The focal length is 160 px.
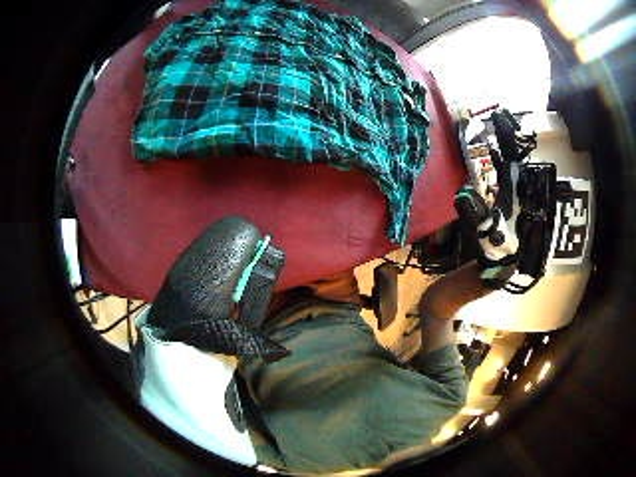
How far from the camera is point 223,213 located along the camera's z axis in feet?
0.477

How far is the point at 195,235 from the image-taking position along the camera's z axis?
0.418 feet

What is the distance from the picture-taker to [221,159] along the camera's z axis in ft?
0.476

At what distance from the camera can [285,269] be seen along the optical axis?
17.8 centimetres

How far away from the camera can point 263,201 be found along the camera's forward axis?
0.557ft
